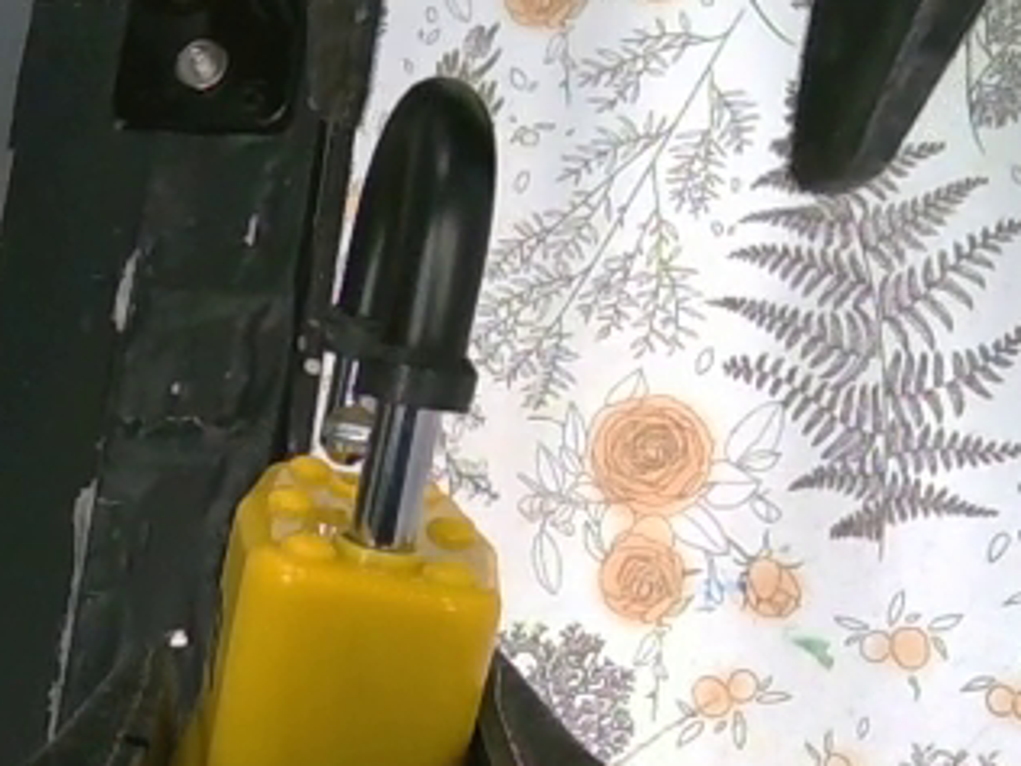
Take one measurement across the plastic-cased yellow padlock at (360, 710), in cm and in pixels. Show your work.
Actual size ~ 2.4 cm
Endpoints: (205, 689), (474, 727)
Size in pixels = sqrt((474 - 205)**2 + (727 - 689)**2) = 272 px
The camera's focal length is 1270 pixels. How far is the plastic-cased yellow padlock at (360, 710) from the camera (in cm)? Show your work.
Depth = focal length * actual size / size in pixels = 1270 * 2.4 / 272 = 11.2 cm
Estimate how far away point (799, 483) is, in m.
0.402
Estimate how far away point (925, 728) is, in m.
0.380
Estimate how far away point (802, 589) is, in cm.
39.5
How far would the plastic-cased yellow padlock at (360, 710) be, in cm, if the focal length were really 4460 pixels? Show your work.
Depth = focal length * actual size / size in pixels = 4460 * 2.4 / 272 = 39.4 cm
